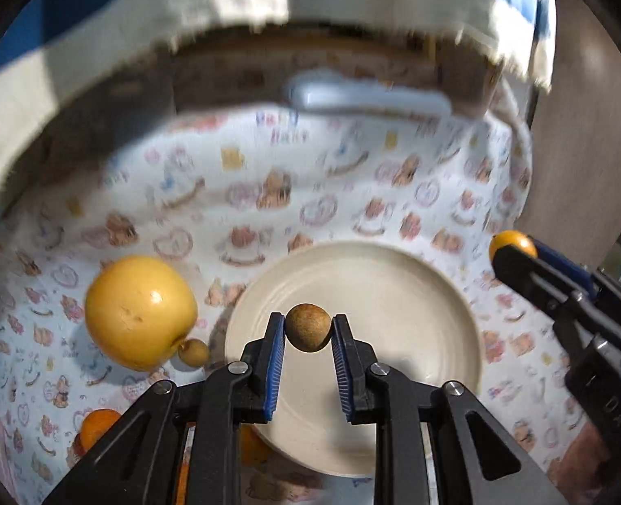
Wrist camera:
Which of the two, the big yellow apple-like fruit at [140, 312] or the cream plate at [408, 310], is further from the camera?
The cream plate
Verify: the small brown round fruit at [307, 327] has smaller depth from the camera than the patterned bear-print cloth at [347, 196]. Write 1 for yes and 0 for no.
1
Is the point at [285, 178] or is the point at [436, 176] the farther one from the camera?
The point at [436, 176]
Along the viewing direction, how far away is the point at [237, 261]? [inches]
8.9 in
hey which is further back, the point at [155, 144] or the point at [392, 171]
The point at [392, 171]
Distance of the point at [248, 150] from the lens? [inches]
6.3 in
